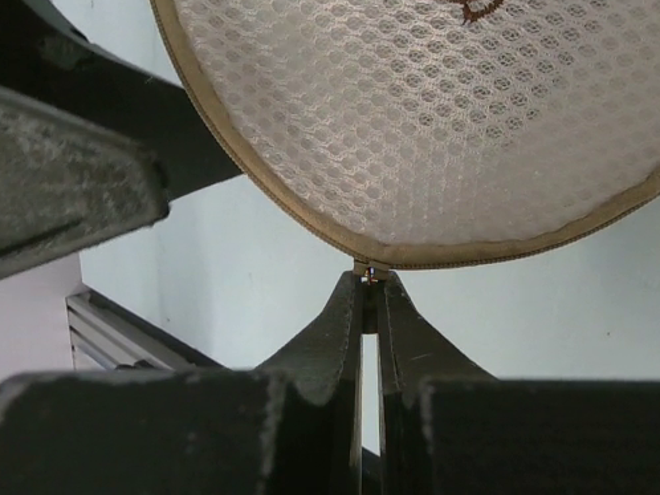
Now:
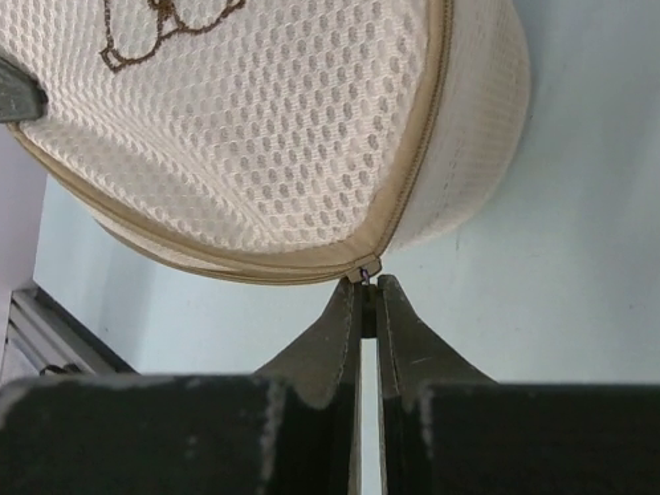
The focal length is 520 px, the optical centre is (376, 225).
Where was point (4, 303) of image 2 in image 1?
[60, 311]
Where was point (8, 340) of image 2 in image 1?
[74, 347]
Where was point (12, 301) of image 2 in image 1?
[68, 308]
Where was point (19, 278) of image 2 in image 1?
[69, 284]
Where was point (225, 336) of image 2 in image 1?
[298, 304]
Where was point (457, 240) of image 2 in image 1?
hidden
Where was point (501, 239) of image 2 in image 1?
hidden
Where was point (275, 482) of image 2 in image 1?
on the gripper
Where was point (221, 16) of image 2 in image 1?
out of view
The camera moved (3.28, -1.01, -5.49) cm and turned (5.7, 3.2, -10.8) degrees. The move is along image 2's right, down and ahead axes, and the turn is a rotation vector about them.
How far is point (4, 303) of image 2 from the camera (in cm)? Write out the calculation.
Same point in image 1: (60, 311)
Lens distortion: small
Without the rotation = (60, 311) rotated by (-5.7, -3.2, 10.8) degrees = (-3, 302)
Parallax in x = -3 − 4 = -7 px, too small to triangulate
Depth ≈ 69.6 cm
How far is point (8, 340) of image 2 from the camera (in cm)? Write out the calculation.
Same point in image 1: (74, 347)
Lens distortion: small
Without the rotation = (74, 347) rotated by (-5.7, -3.2, 10.8) degrees = (2, 342)
Parallax in x = 2 − 8 = -6 px, too small to triangulate
Depth ≈ 71.5 cm
